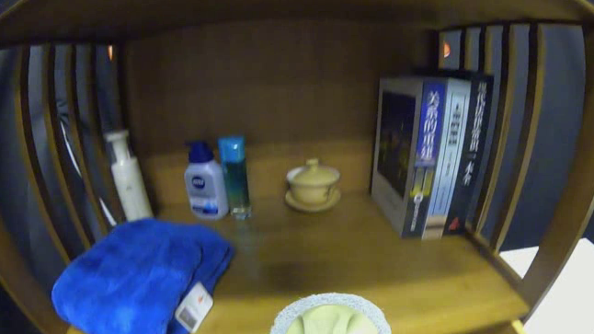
(1) How far does the camera sit from the saucer seen at [310, 208]?
[A] 18.7 inches
[B] 38.4 inches
[C] 9.1 inches
[D] 78.7 inches
Solution: [A]
(2) How far away from the viewer does the white pump bottle seen at [130, 177] sit?
[A] 6.3 inches
[B] 16.6 inches
[C] 10.2 inches
[D] 26.8 inches
Solution: [B]
(3) Please tell me the depth of pixel [191, 326] as seen from the camera.
[A] 17.4 inches
[B] 9.6 inches
Solution: [B]
(4) How much larger is the depth of the white-and-blue bottle seen at [205, 183] than that of pixel [428, 126]?
[A] 4.5 inches
[B] 1.7 inches
[C] 2.8 inches
Solution: [A]
(5) How much larger is the depth of pixel [214, 86] than that of the folded blue towel seen at [139, 284]?
[A] 5.1 inches
[B] 10.0 inches
Solution: [B]
